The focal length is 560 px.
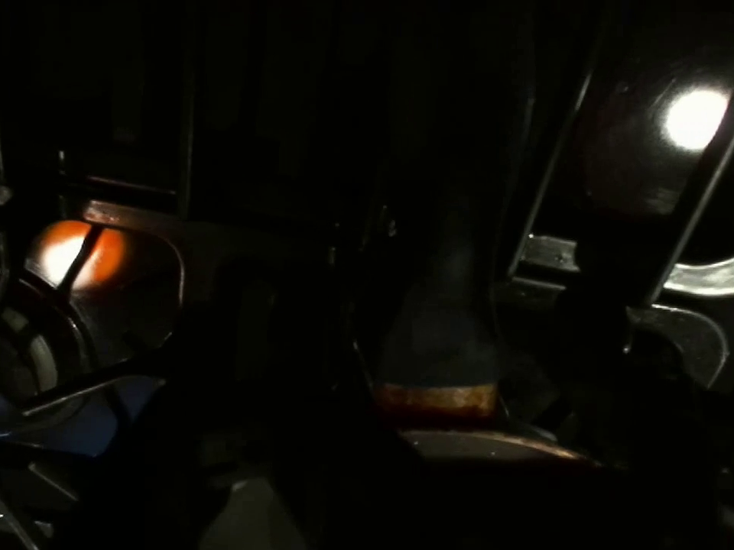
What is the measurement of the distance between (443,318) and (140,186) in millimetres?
124

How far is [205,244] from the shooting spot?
0.220 metres

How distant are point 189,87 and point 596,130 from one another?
0.142 m

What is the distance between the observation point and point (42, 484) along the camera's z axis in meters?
0.306

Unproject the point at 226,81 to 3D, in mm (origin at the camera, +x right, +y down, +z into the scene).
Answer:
(-50, -68, 196)

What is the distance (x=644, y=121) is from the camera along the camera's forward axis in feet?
0.672

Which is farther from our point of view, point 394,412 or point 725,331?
point 725,331

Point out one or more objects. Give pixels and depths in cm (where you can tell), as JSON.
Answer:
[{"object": "dark grey pan handle", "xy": [443, 337], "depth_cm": 16.0}, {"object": "copper-coloured band", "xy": [439, 402]}]

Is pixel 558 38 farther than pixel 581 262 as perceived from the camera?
No

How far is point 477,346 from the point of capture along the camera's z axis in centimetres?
16.3

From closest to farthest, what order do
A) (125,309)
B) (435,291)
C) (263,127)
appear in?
1. (435,291)
2. (263,127)
3. (125,309)

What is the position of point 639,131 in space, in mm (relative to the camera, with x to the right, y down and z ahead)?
(96, -51, 206)

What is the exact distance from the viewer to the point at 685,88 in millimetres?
200

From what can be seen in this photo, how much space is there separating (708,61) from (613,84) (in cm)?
3.0

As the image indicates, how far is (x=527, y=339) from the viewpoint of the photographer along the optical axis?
0.233m

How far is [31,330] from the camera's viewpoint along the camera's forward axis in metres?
0.255

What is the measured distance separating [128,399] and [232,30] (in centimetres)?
19.9

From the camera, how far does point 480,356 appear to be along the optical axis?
0.539ft
